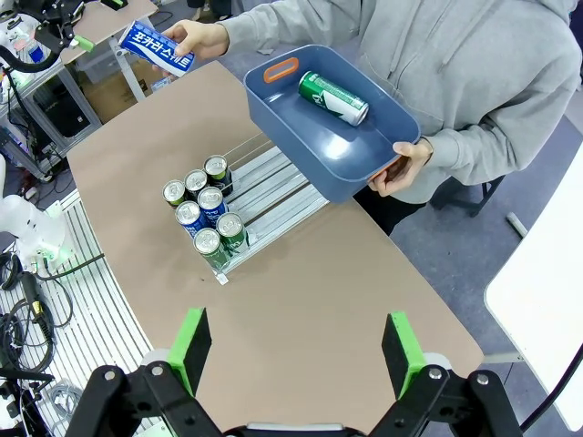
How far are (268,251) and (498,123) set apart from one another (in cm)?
56.8

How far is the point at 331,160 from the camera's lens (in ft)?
1.935

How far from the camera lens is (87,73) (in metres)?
1.574

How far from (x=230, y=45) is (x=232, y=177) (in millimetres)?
347

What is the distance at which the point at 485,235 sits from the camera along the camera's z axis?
1.731 meters

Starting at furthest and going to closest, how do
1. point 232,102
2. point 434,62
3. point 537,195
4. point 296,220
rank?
point 537,195
point 232,102
point 296,220
point 434,62

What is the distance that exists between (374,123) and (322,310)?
1.343ft

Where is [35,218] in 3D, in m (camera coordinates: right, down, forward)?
(-0.752, -0.025, 0.757)

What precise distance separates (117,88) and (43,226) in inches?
54.28

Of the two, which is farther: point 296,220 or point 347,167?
point 296,220

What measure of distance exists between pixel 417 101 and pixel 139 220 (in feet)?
2.317

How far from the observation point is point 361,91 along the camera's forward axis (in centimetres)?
57.9

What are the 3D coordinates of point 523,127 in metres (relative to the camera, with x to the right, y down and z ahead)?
(0.432, -0.185, 0.481)

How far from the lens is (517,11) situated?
13.64 inches

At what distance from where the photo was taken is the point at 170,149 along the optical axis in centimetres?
86.1

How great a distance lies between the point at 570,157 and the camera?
195.2 cm

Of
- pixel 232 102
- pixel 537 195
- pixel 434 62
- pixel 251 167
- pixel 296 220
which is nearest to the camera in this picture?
pixel 434 62

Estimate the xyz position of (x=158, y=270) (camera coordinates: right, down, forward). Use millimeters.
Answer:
(-314, 106, 735)

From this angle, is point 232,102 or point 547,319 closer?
point 547,319

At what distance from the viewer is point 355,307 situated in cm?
70.3

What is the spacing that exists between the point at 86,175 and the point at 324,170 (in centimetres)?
74.1

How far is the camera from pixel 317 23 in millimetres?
592

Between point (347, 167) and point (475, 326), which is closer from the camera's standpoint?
point (347, 167)
